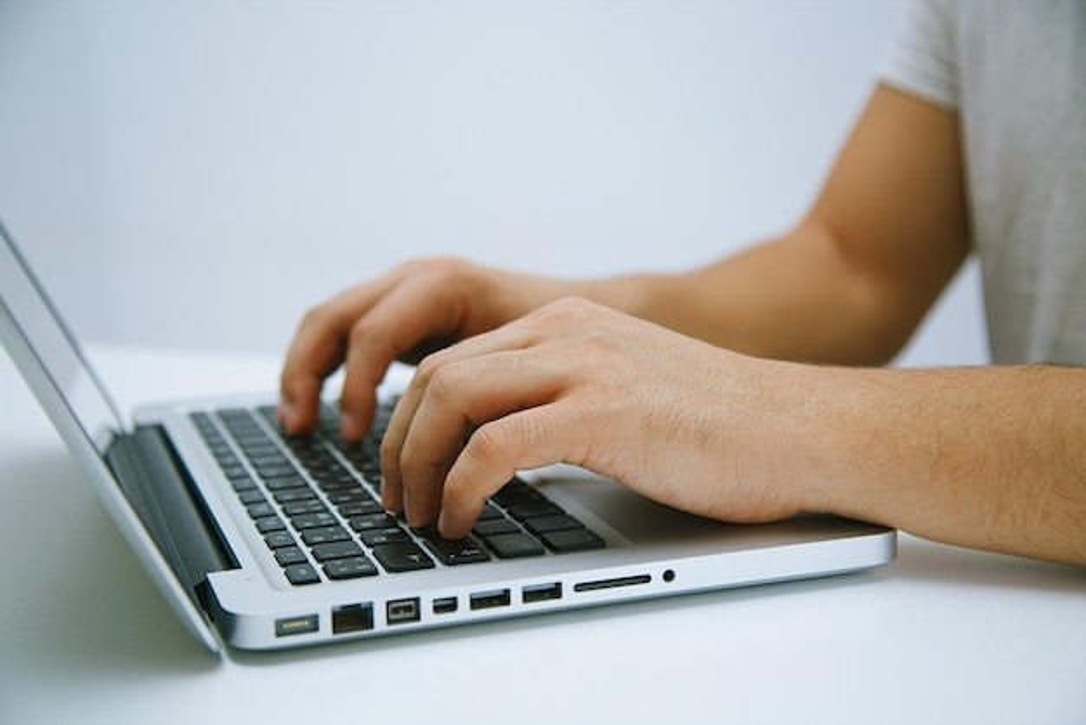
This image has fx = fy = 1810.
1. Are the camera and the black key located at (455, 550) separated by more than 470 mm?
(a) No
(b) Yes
(b) Yes
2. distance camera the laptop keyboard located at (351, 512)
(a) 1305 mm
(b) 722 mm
(b) 722 mm
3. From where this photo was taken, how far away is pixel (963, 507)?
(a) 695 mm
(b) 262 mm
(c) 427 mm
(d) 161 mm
(a) 695 mm
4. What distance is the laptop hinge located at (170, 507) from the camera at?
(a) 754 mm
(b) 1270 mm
(a) 754 mm
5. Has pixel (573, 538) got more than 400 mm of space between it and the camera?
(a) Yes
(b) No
(a) Yes
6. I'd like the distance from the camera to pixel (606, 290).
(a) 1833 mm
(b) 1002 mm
(b) 1002 mm
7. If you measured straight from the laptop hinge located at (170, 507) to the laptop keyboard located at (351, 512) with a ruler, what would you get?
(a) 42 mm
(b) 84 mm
(b) 84 mm
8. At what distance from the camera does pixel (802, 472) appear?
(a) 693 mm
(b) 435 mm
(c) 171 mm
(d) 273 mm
(a) 693 mm
